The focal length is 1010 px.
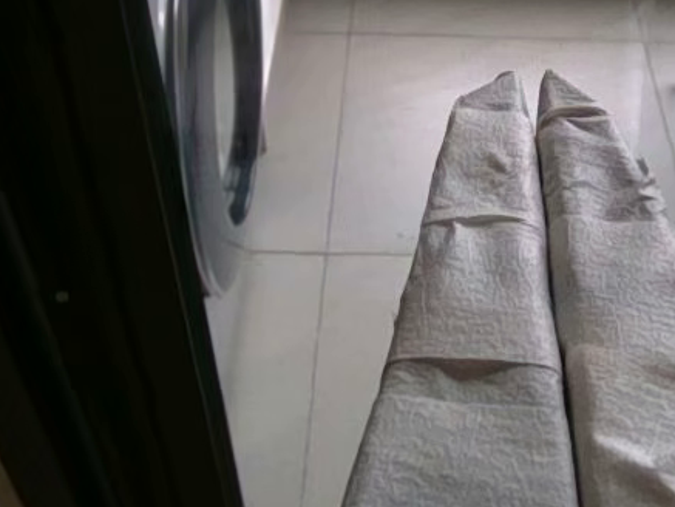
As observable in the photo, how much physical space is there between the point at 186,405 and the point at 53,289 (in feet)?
0.461

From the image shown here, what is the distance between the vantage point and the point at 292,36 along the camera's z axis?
190.2 centimetres

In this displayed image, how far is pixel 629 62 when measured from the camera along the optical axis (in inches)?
71.92

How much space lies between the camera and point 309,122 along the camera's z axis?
1743mm

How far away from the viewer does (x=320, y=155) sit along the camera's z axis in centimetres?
169.2

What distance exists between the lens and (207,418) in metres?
0.708

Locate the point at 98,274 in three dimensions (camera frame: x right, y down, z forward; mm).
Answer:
(-132, 11, 584)

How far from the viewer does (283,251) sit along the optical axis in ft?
5.108

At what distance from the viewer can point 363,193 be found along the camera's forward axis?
1.630 m

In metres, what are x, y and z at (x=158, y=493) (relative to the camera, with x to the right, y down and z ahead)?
(-0.128, 0.175, 0.768)

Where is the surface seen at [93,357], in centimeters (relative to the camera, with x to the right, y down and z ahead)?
(-14.6, 6.3, 63.9)

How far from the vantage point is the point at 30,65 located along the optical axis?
0.471 meters

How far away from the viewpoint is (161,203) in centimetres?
54.4
